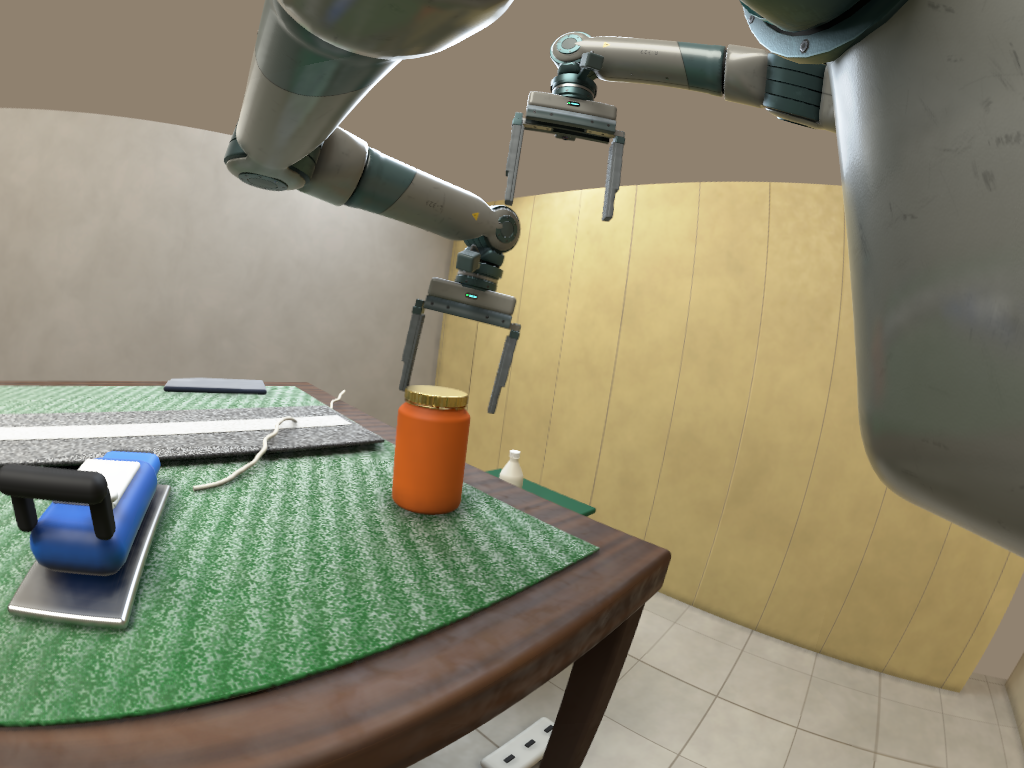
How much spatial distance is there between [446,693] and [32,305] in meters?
2.28

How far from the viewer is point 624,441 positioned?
1.93 metres

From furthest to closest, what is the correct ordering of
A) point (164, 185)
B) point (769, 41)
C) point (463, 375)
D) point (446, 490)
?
point (463, 375) → point (164, 185) → point (446, 490) → point (769, 41)

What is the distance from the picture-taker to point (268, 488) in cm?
59.1

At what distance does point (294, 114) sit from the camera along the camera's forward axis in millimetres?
224

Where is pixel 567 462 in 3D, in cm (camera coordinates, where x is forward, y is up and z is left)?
(214.5, -39.3, -27.8)

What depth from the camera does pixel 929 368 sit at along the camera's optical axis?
0.07m

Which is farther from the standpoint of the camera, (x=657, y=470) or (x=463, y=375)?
(x=463, y=375)

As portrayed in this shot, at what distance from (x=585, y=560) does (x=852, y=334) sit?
4.618 ft

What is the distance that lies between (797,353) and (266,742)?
177.8cm

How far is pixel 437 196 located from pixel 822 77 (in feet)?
1.69

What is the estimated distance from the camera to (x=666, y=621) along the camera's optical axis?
154.1 centimetres

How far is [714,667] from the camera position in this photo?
1.24 metres

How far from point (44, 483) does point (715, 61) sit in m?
0.86

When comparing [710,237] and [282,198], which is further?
[282,198]

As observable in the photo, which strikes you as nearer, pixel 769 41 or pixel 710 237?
pixel 769 41

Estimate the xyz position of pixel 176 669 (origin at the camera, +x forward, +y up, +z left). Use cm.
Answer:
(21.7, -22.5, 26.5)

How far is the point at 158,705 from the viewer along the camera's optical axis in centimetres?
17.6

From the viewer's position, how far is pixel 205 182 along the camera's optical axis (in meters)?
1.57

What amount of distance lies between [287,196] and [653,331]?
1.94m

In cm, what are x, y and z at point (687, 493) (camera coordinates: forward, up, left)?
(171.1, -46.6, -74.7)

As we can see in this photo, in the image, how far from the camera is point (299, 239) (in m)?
2.02

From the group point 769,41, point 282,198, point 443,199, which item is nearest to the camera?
point 769,41
